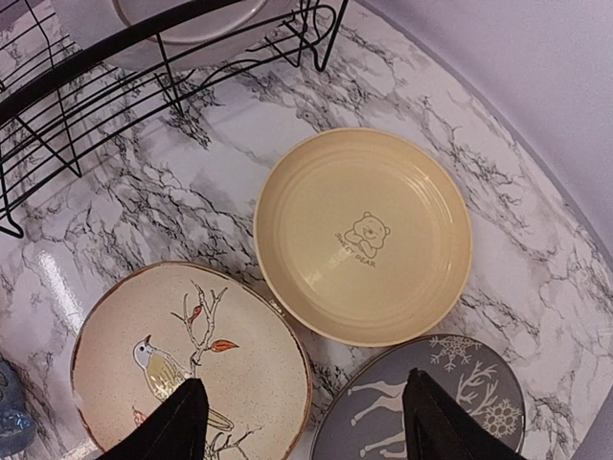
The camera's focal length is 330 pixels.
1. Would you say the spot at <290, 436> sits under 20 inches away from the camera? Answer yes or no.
yes
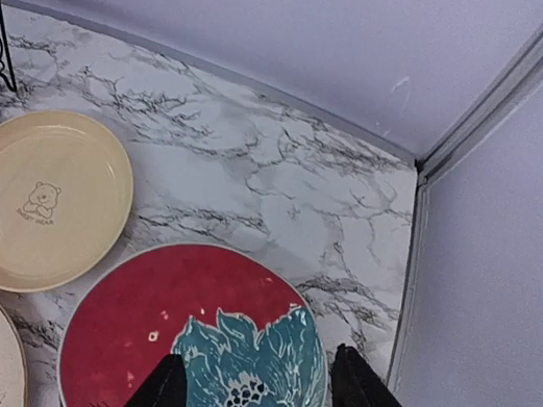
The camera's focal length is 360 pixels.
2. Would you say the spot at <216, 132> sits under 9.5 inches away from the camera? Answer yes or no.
no
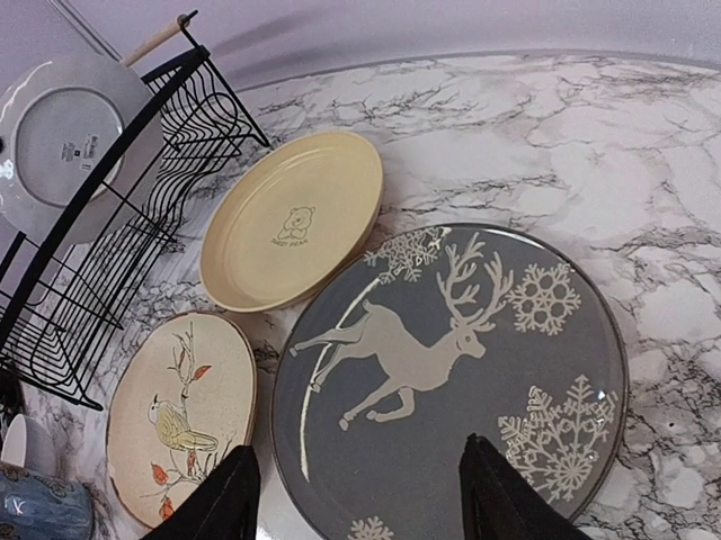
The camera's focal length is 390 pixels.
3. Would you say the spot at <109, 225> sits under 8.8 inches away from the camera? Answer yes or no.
no
